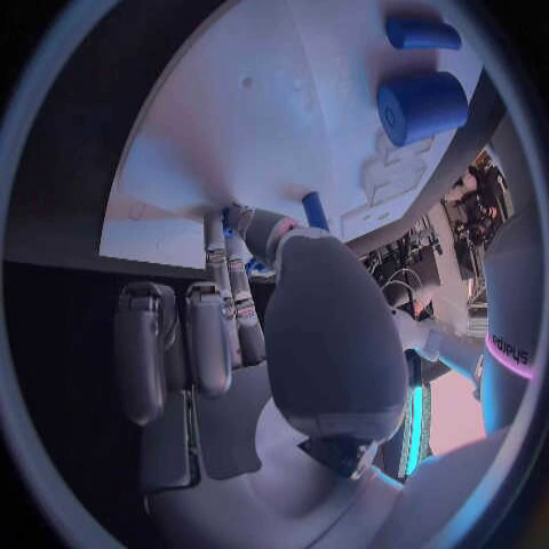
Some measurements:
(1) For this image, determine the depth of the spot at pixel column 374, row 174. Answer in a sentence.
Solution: The estimated depth of the spot at pixel column 374, row 174 from the camera is 0.121m.
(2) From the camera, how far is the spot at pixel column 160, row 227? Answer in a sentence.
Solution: The camera is separated from the spot at pixel column 160, row 227 by 0.123m.
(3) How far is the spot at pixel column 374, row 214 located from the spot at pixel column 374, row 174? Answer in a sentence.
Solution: The distance of the spot at pixel column 374, row 214 from the spot at pixel column 374, row 174 is about 0.115m.
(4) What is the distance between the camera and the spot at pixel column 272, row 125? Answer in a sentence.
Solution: Seen from the camera, the spot at pixel column 272, row 125 lies at a depth of 0.074m.
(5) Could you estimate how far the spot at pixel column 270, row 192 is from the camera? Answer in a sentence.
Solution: From the look of it, the spot at pixel column 270, row 192 is 0.126m from the camera.
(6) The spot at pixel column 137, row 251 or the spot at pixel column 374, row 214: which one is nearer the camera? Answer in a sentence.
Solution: Between the spot at pixel column 374, row 214 and the spot at pixel column 137, row 251, the nearer to the camera turns out to be the spot at pixel column 137, row 251.
